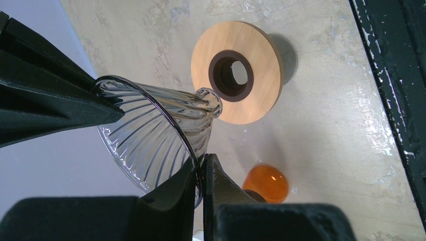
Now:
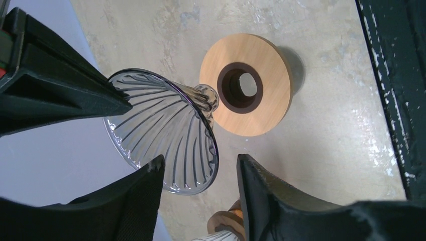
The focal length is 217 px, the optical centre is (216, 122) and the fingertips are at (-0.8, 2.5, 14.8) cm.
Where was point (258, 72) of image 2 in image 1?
[247, 59]
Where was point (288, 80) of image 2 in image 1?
[277, 65]
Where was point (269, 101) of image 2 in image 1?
[260, 87]
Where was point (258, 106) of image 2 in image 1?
[250, 93]
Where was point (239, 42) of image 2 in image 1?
[226, 30]
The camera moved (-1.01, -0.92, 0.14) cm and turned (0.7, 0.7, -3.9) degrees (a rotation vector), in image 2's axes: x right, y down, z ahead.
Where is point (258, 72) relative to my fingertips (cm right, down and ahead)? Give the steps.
Match in image 1: (247, 59)
Lens distortion: small
With the camera's turn undone = (247, 59) rotated by (-0.7, -0.7, 3.9) degrees = (248, 64)
Disparity in x = 248 - 258 = -10 px
Pixels from centre = 248 - 216 = 32 px
Depth = (focal length × move right - pixels from centre × move ahead) / disparity = (217 × (-1.01) - 32 × 0.14) / (-10) = (-219.17 - 4.48) / (-10) = -223.65 / (-10) = 22.4 cm
Right of the camera = (x - centre x) × depth / focal length = (258 - 216) × 22.4 / 217 = 4.3 cm
Down from the camera = (y - centre y) × depth / focal length = (72 - 122) × 22.4 / 217 = -5.2 cm
Offset = (right, down, depth) - fingertips = (4.3, -5.2, 22.4) - (-0.8, 2.5, 14.8) = (5.1, -7.7, 7.6) cm
Would the fingertips close on that exact spot? no
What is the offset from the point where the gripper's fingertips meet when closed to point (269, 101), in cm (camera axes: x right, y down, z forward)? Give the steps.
Match in image 1: (260, 87)
Lens distortion: small
With the camera's turn undone = (260, 87) rotated by (-0.7, -0.7, 3.9) degrees = (259, 93)
Disparity in x = 259 - 269 = -10 px
Pixels from centre = 259 - 216 = 43 px
Depth = (focal length × move right - pixels from centre × move ahead) / disparity = (217 × (-1.01) - 43 × 0.14) / (-10) = (-219.17 - 6.02) / (-10) = -225.19 / (-10) = 22.5 cm
Right of the camera = (x - centre x) × depth / focal length = (269 - 216) × 22.5 / 217 = 5.5 cm
Down from the camera = (y - centre y) × depth / focal length = (101 - 122) × 22.5 / 217 = -2.2 cm
Offset = (right, down, depth) - fingertips = (5.5, -2.2, 22.5) - (-0.8, 2.5, 14.8) = (6.3, -4.7, 7.7) cm
Would the fingertips close on that exact spot? no
